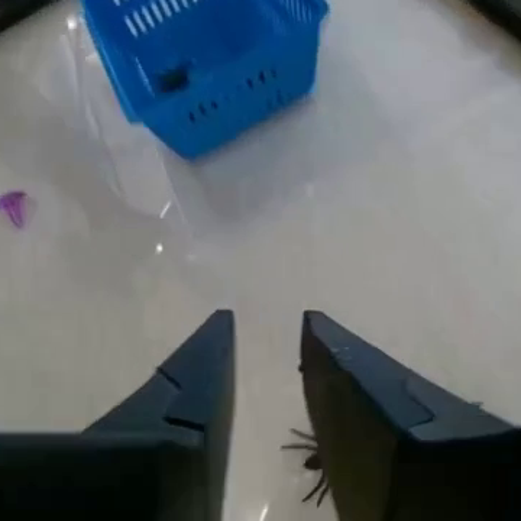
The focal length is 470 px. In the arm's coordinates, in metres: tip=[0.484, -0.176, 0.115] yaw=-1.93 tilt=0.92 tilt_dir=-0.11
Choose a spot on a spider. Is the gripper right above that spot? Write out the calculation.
Spider: pixel (288, 447)
Going straight down, the gripper lands at: (338, 425)
Offset right in the picture ≈ -0.022 m
Offset up in the picture ≈ -0.008 m
Picture right, in the arm's axes = (cos(yaw), sin(yaw)) = (cos(-1.93), sin(-1.93)) = (-0.352, -0.936)
Picture up, in the arm's axes = (-sin(yaw), cos(yaw)) = (0.936, -0.352)
Move = offset right · picture right + offset up · picture up = -0.022 · (-0.352, -0.936) + (-0.008) · (0.936, -0.352) = (0.000, 0.023) m
Target = tip + move = (0.484, -0.176) + (0.000, 0.023) = (0.484, -0.153) m
Length of the move = √(0.000² + 0.023²) = 0.023 m
Lined up (within 0.02 m)? 0.023 ≥ 0.02, so no
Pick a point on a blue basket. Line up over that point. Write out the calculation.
Blue basket: pixel (225, 41)
Going straight down, the gripper lands at: (338, 425)
Offset right in the picture ≈ -0.048 m
Offset up in the picture ≈ 0.246 m
Picture right, in the arm's axes = (cos(yaw), sin(yaw)) = (cos(-1.93), sin(-1.93)) = (-0.352, -0.936)
Picture up, in the arm's axes = (-sin(yaw), cos(yaw)) = (0.936, -0.352)
Move = offset right · picture right + offset up · picture up = -0.048 · (-0.352, -0.936) + 0.246 · (0.936, -0.352) = (0.247, -0.042) m
Target = tip + move = (0.484, -0.176) + (0.247, -0.042) = (0.731, -0.218) m
Length of the move = √(0.247² + (-0.042)²) = 0.251 m
Already lined up (within 0.02 m)? 0.251 ≥ 0.02, so no
